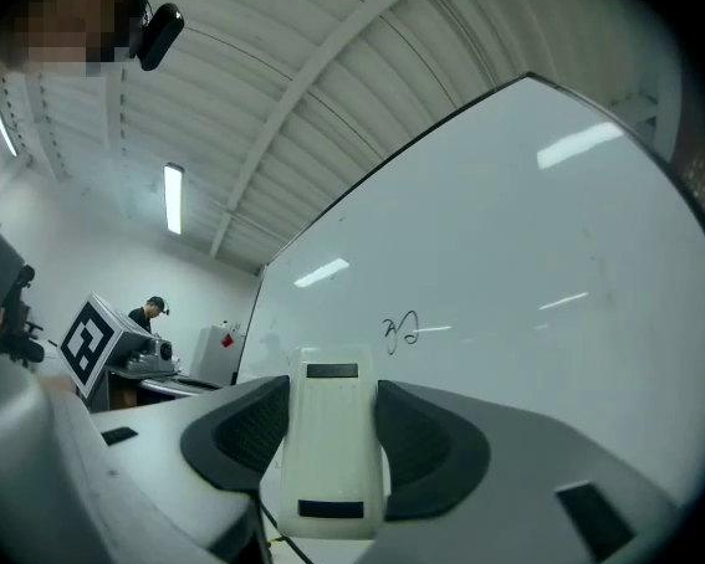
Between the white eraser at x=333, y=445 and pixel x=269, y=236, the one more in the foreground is the white eraser at x=333, y=445.
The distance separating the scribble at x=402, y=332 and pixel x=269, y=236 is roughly 106.5 inches.
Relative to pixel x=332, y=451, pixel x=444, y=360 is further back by 4.5 inches.
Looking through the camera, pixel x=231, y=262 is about 115.7 inches away.
